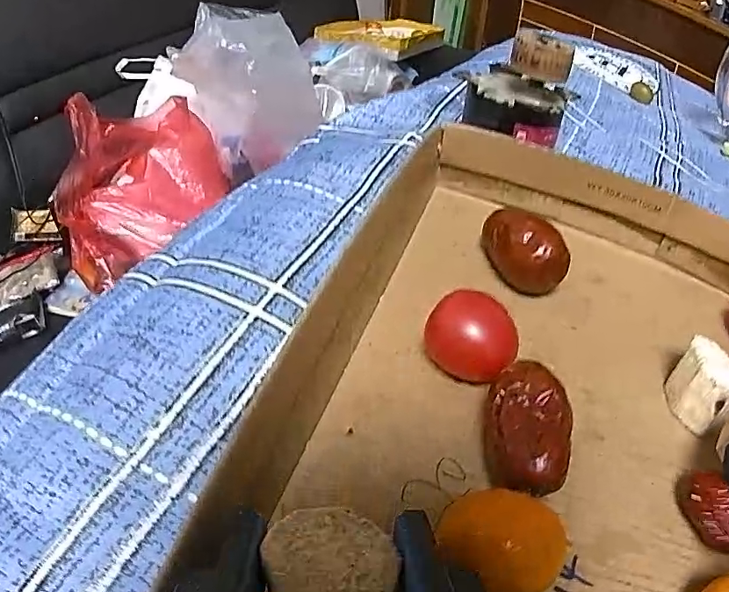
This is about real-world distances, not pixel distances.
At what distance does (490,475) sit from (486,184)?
0.555ft

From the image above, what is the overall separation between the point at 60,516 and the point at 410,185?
19.1 centimetres

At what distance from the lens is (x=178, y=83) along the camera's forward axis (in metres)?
0.680

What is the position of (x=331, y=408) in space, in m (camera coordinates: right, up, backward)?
(-0.011, -0.036, -0.173)

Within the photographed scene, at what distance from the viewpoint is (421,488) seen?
6.02 inches

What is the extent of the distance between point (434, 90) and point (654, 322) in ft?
0.729

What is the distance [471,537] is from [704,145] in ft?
1.585

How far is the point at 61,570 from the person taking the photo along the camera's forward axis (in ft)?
0.366

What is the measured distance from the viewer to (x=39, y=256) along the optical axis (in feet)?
2.234

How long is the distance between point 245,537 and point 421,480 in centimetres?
7.0

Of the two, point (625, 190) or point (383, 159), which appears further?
point (383, 159)

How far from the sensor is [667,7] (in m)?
0.819

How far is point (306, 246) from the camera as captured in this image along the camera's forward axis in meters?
0.226

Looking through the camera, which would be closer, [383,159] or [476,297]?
[476,297]

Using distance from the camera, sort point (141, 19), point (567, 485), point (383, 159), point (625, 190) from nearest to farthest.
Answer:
point (567, 485) < point (625, 190) < point (383, 159) < point (141, 19)

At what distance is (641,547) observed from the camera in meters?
0.141

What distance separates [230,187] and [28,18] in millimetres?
515

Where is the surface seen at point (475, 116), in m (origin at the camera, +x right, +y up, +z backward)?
(0.062, 0.101, -0.288)

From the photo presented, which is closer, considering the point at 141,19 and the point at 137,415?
the point at 137,415

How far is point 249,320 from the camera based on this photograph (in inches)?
7.51

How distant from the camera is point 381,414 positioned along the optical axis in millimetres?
173

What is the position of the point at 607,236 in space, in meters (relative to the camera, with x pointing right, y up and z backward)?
(0.129, 0.035, -0.270)

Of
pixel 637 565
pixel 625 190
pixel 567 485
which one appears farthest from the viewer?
pixel 625 190
